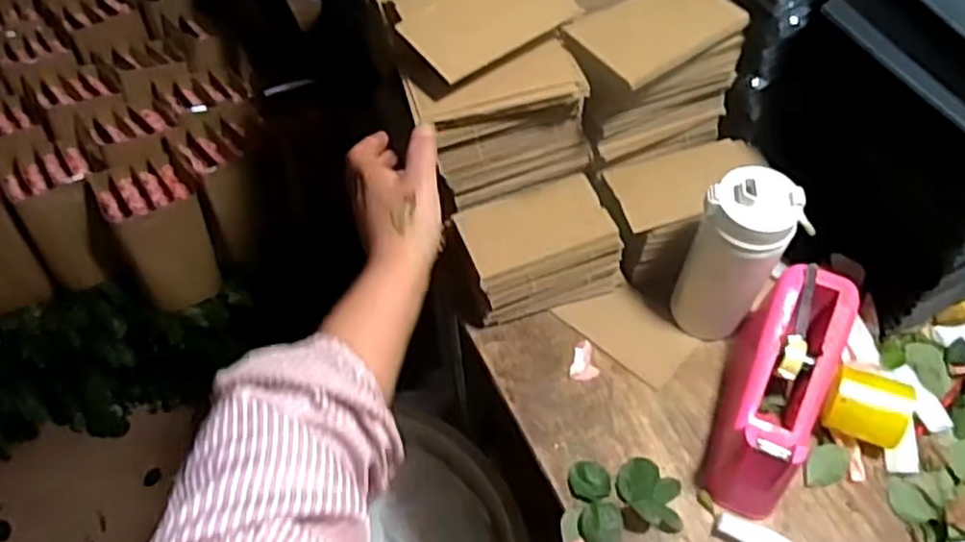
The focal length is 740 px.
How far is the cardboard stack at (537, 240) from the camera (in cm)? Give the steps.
Endpoints: (475, 270), (616, 225)
True size ≈ 14.6 cm
Size in the image = √((616 - 475)² + (270 - 225)²) = 148 px
Depth = focal length × true size / size in the image = 740 × 14.6 / 148 = 73.0 cm
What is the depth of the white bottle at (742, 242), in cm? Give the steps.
Endpoints: (789, 177), (673, 318)
True size ≈ 16.3 cm
Size in the image = √((789 - 673)² + (318 - 177)²) = 183 px
Depth = focal length × true size / size in the image = 740 × 16.3 / 183 = 65.9 cm
